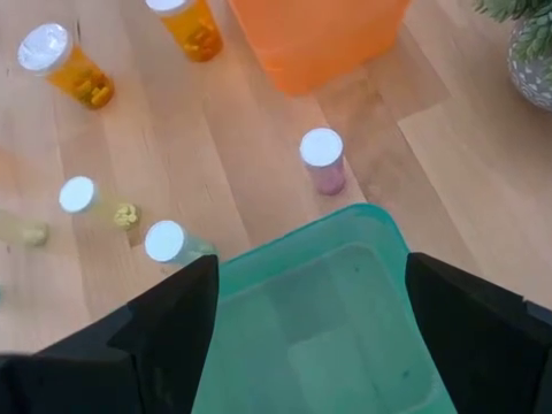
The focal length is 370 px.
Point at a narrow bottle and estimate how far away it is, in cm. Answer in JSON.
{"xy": [52, 58], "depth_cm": 29.3}
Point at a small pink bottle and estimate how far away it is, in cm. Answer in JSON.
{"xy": [321, 147], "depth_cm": 23.1}
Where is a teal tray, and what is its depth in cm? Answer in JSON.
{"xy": [319, 350], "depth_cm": 25.4}
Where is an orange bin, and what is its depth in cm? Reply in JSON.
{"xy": [313, 36], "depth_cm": 25.5}
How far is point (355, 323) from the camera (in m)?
0.25
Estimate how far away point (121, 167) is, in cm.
33.1
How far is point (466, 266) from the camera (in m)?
0.25
